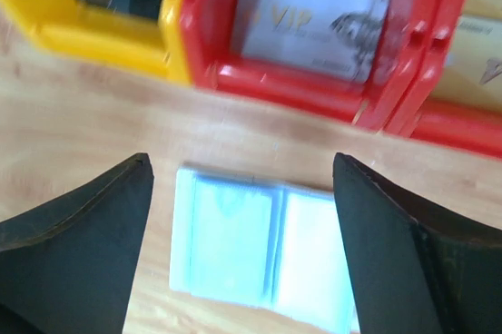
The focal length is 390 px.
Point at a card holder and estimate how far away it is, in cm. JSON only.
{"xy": [260, 243], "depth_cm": 28.6}
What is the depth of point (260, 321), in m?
0.31
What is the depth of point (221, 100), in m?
0.28
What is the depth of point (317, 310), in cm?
28.5
